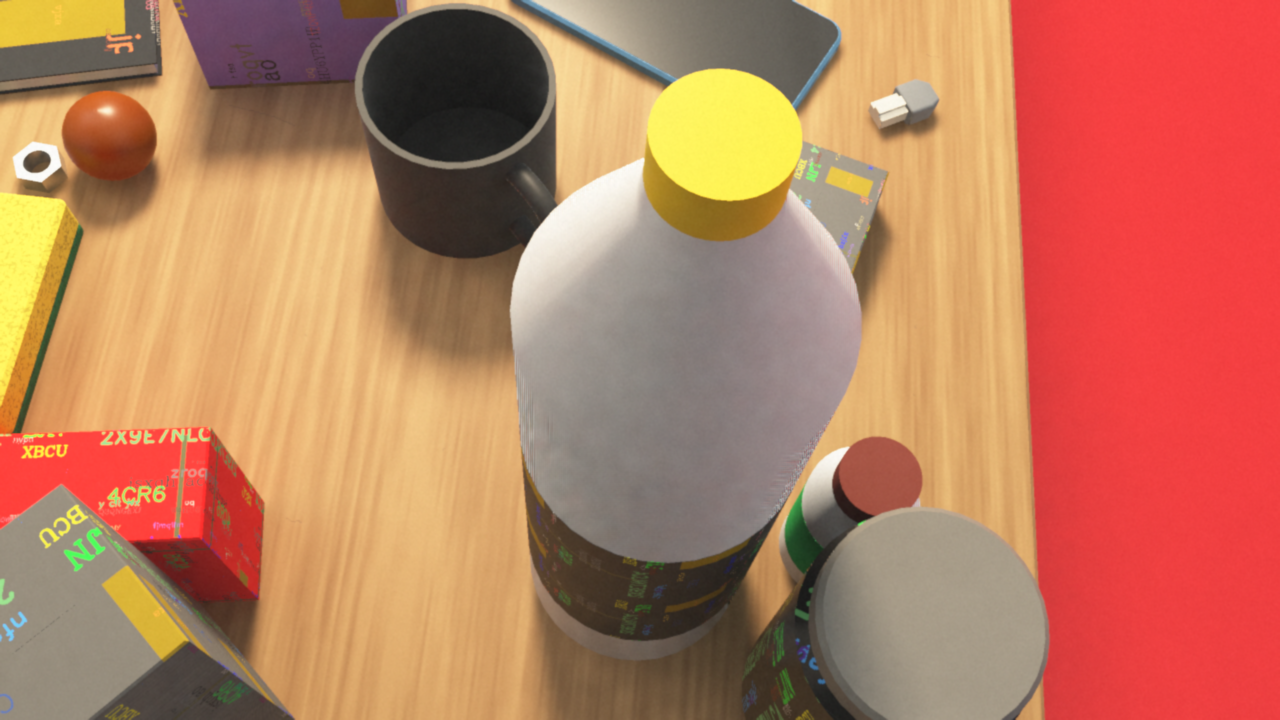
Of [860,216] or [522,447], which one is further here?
[860,216]

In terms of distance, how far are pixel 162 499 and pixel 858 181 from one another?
1.070 ft

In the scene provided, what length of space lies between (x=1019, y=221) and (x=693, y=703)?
0.28 meters

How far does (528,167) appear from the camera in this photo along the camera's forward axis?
0.53m

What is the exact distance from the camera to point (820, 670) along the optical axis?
0.38m

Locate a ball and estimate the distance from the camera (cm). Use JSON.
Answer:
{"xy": [109, 135], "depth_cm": 55.3}

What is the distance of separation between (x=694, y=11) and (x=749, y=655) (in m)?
0.32

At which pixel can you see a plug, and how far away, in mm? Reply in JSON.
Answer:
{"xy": [905, 104], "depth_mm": 615}

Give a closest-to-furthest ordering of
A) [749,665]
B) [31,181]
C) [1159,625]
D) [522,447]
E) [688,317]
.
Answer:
[688,317] < [522,447] < [749,665] < [31,181] < [1159,625]

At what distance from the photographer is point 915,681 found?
1.198 feet

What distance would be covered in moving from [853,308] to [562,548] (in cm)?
13.7

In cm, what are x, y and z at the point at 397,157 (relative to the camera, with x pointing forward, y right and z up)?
(51.3, -9.8, 8.2)

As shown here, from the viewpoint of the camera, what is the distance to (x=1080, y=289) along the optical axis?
1298 millimetres

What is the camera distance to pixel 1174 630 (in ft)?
3.81

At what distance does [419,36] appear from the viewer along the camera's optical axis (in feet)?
1.81

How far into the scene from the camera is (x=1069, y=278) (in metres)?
1.30

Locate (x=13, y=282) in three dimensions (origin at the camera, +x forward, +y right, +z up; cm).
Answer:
(53.2, -26.4, 3.3)

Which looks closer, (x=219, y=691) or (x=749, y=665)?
(x=219, y=691)

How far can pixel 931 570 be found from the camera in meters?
0.38
